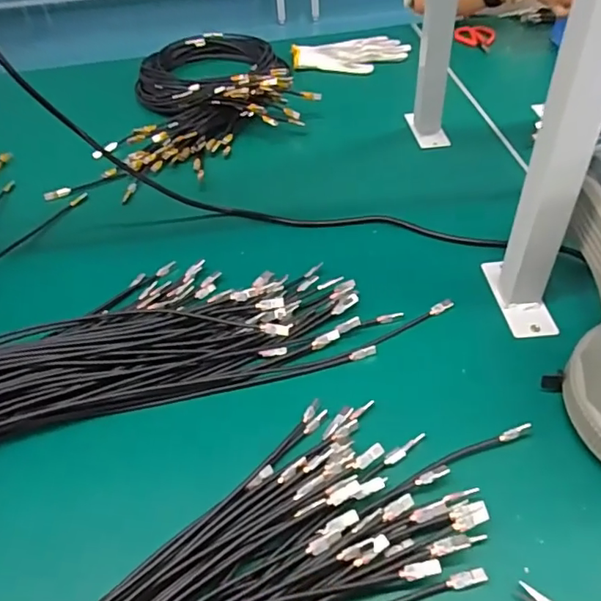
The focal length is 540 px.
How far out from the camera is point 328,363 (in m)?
0.466

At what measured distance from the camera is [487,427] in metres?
0.402

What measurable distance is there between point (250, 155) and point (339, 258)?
256mm

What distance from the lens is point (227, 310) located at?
47.8 centimetres

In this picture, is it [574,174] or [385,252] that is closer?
[574,174]

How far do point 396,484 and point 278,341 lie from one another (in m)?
0.163

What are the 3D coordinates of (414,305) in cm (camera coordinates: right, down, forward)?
(10.6, 0.4, 50.0)

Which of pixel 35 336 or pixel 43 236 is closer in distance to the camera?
pixel 35 336

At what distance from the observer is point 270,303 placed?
0.474 m

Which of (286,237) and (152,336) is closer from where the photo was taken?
(152,336)

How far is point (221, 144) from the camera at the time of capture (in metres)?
0.751

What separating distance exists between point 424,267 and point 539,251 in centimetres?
12.3

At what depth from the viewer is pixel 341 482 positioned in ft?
1.195

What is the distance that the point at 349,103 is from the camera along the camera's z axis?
0.775m

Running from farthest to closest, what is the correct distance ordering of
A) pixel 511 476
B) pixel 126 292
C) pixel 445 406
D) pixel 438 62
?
pixel 438 62 → pixel 126 292 → pixel 445 406 → pixel 511 476

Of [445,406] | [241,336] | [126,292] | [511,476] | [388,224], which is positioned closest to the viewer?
[511,476]

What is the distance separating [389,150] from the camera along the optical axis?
2.364ft

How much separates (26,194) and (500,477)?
655mm

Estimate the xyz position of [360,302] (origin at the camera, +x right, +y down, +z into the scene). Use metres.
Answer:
(0.057, 0.002, 0.506)

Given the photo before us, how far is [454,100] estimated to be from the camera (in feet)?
2.583

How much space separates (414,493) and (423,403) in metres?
0.084

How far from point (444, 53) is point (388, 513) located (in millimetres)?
555

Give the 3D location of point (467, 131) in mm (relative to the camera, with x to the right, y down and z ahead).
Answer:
(227, -229, 730)
